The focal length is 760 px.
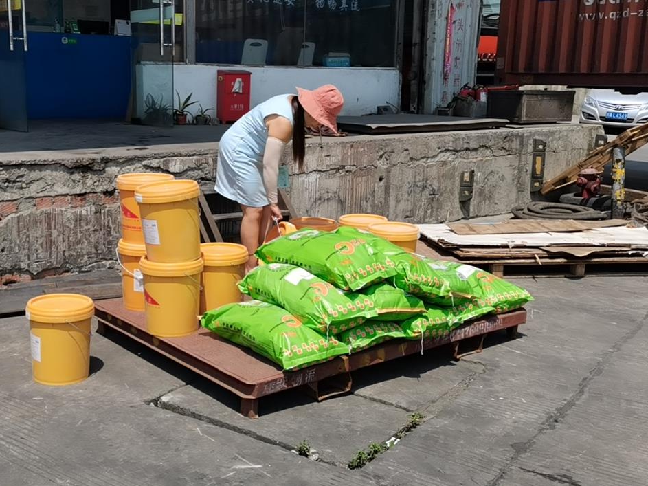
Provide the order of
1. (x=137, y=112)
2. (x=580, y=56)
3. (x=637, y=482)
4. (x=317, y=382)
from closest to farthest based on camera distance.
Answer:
(x=637, y=482) < (x=317, y=382) < (x=137, y=112) < (x=580, y=56)

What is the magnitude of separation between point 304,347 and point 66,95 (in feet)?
25.7

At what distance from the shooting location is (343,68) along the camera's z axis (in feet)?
39.8

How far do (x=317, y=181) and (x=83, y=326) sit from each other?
4.16m

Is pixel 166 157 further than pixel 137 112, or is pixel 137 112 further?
pixel 137 112

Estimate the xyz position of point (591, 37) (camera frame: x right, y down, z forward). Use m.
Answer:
(4.03, -3.12, 12.07)

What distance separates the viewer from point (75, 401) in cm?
406

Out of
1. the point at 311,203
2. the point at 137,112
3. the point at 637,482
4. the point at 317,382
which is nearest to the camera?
the point at 637,482

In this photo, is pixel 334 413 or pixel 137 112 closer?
pixel 334 413

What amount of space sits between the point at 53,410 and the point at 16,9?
5.78 meters

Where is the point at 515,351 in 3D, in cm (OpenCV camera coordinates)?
(126, 73, 525)

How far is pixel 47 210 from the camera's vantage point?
6034 mm

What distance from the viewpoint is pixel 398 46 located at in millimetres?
12998

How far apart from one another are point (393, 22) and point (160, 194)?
950 cm

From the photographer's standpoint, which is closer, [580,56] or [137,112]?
[137,112]

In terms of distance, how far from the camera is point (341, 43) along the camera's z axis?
39.9 ft

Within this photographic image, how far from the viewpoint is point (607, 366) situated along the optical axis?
16.4 feet

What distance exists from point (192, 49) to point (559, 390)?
7402mm

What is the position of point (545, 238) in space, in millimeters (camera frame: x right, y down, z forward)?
(2101, -46, 7555)

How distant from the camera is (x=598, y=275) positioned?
24.2ft

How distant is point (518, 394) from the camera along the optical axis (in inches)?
178

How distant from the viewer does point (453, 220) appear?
9.75 meters

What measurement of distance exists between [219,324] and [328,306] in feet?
2.20
